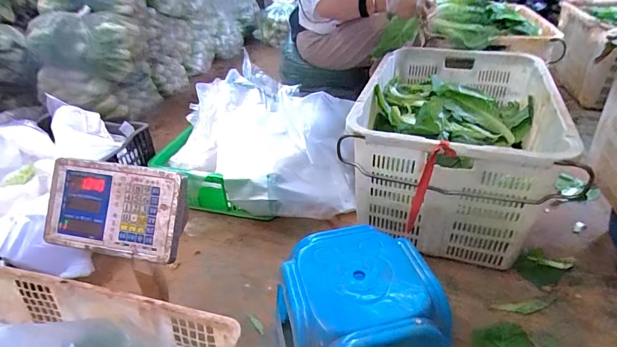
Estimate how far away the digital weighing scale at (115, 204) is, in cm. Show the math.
Edges: (48, 198), (187, 221)
True size ~ 23.6 cm
Size in the image = sqrt((187 - 48)**2 + (221 - 198)**2) = 141 px
Focal length ~ 380 px
Depth = focal length * true size / size in the image = 380 * 23.6 / 141 = 63.6 cm
